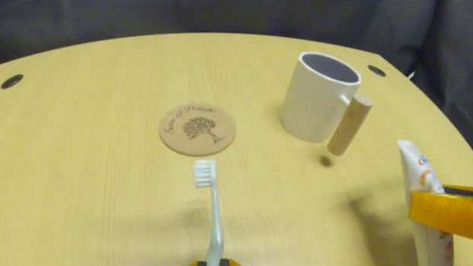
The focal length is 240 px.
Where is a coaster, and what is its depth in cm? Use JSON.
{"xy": [197, 128], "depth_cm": 32.4}
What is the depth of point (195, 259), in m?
0.216
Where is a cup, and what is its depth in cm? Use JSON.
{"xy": [320, 97], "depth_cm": 25.9}
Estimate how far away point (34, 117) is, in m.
0.321
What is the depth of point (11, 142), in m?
0.284
